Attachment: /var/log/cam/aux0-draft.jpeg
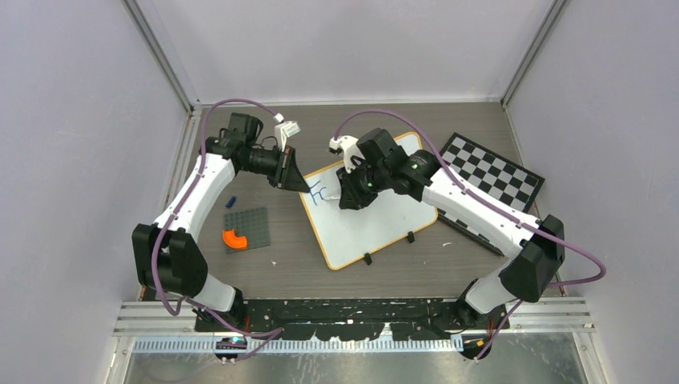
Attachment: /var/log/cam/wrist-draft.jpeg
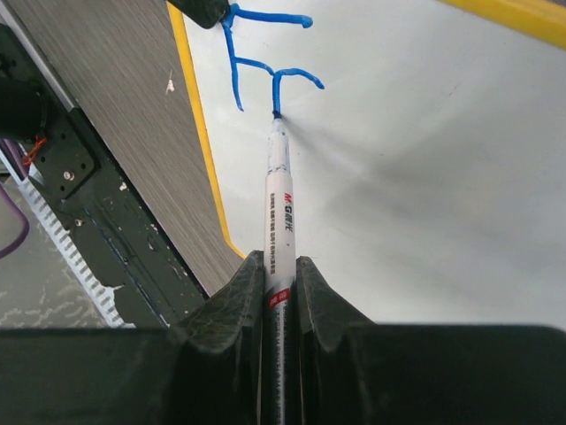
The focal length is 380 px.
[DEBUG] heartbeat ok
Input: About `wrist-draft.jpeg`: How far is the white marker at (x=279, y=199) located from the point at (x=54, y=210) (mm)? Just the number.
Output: 401
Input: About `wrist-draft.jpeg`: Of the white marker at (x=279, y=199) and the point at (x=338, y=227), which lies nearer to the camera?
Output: white marker at (x=279, y=199)
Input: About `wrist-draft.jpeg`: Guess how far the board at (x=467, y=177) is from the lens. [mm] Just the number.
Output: 122
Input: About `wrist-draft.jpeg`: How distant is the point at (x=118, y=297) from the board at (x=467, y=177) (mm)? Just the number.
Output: 404
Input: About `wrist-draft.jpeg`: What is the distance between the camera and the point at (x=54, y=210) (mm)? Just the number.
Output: 438
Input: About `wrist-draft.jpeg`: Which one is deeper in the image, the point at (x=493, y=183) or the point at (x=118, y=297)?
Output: point at (x=118, y=297)
